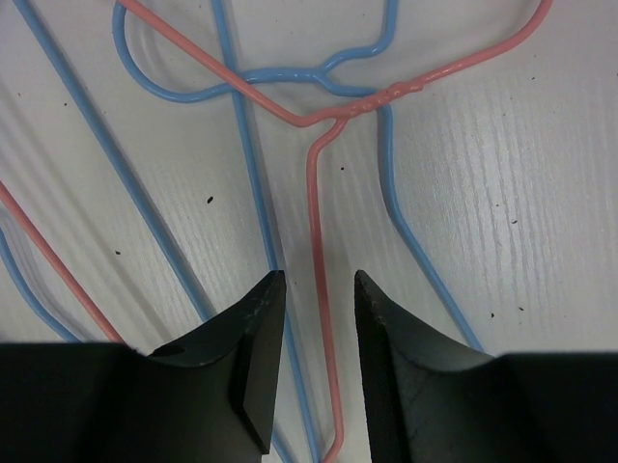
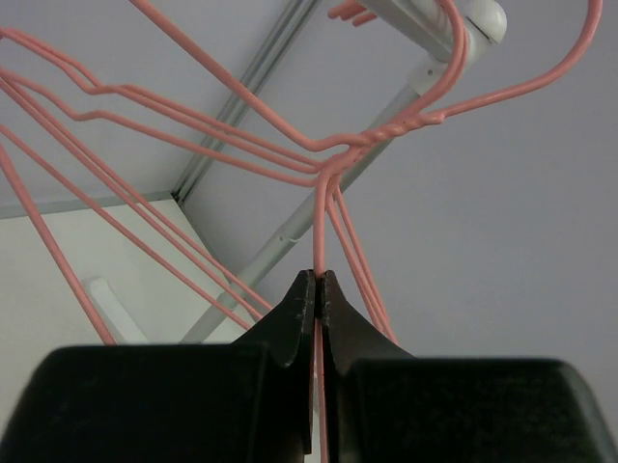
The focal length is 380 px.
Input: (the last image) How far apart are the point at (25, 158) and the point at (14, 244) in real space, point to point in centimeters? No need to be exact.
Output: 13
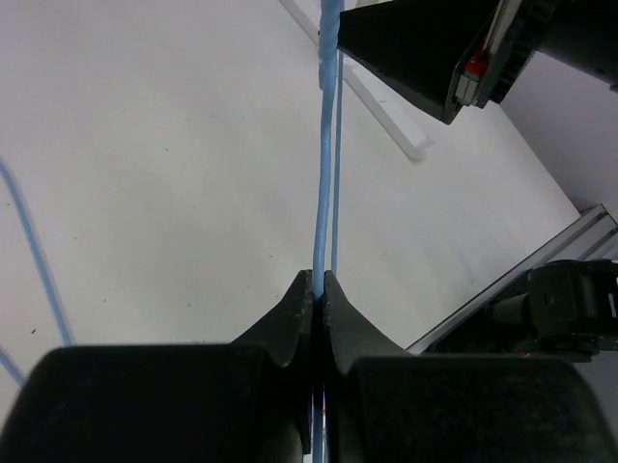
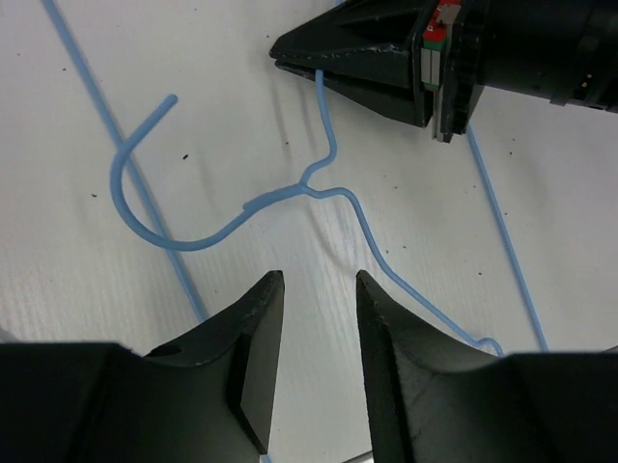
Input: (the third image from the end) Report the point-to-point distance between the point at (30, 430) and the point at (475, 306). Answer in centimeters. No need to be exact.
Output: 63
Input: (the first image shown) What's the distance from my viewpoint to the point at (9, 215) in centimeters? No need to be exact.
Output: 17
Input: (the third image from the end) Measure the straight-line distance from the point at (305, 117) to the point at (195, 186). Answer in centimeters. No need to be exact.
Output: 33
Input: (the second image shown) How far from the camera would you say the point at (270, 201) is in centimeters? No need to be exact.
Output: 76
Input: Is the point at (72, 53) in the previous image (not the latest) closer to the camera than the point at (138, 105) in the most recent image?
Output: Nope
